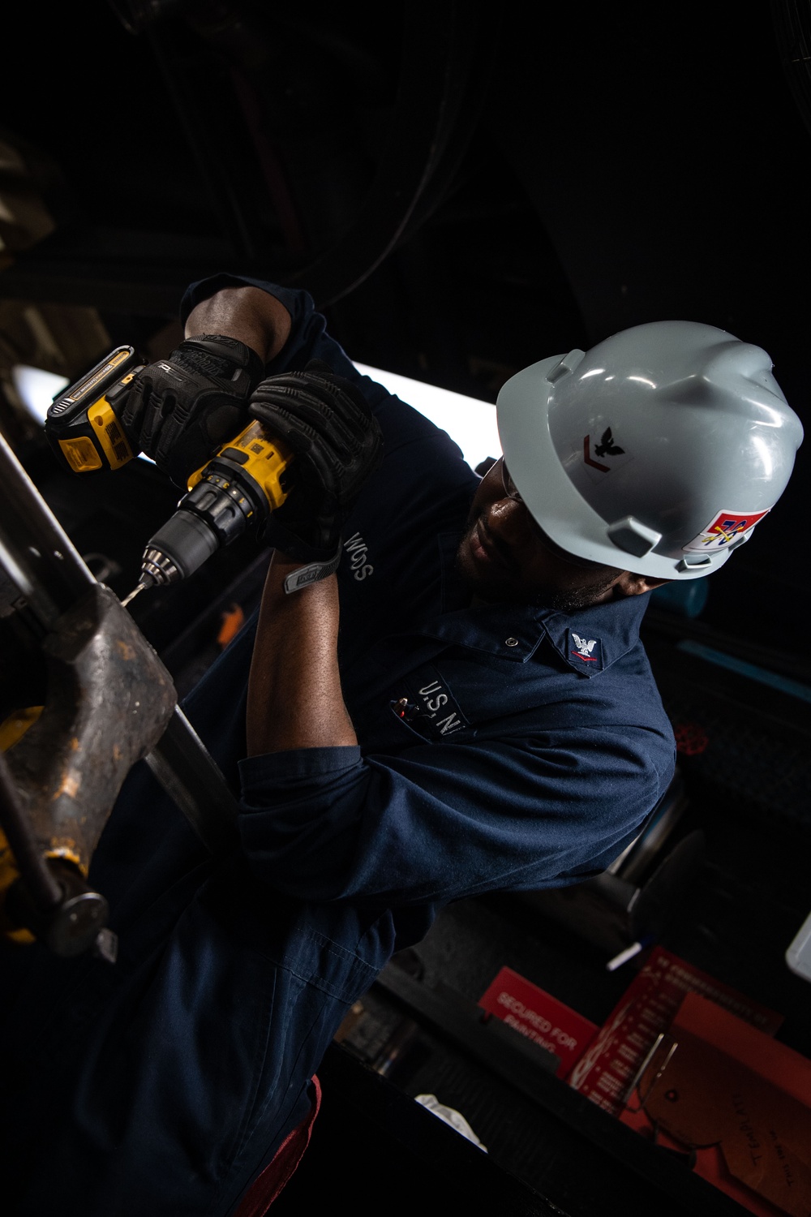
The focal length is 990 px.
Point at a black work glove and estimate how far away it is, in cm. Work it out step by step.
Pixel: (319, 455)
Endpoints: (316, 560), (319, 360)
Apparent size = √((319 − 316)² + (560 − 360)²) = 200 px
True size ≈ 16.9 cm
Distance = focal length × true size / apparent size = 990 × 16.9 / 200 = 83.7 cm
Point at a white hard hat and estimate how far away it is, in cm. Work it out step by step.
Pixel: (650, 445)
Endpoints: (504, 450), (800, 440)
Apparent size = √((800 − 504)² + (450 − 440)²) = 296 px
True size ≈ 26.6 cm
Distance = focal length × true size / apparent size = 990 × 26.6 / 296 = 89.0 cm
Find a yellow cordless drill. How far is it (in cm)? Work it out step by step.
Pixel: (211, 484)
Endpoints: (60, 394), (259, 526)
Apparent size = √((259 − 60)² + (526 − 394)²) = 239 px
True size ≈ 19.4 cm
Distance = focal length × true size / apparent size = 990 × 19.4 / 239 = 80.4 cm
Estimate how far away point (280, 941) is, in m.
0.874
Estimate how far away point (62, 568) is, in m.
0.631
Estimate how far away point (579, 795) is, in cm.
86.6
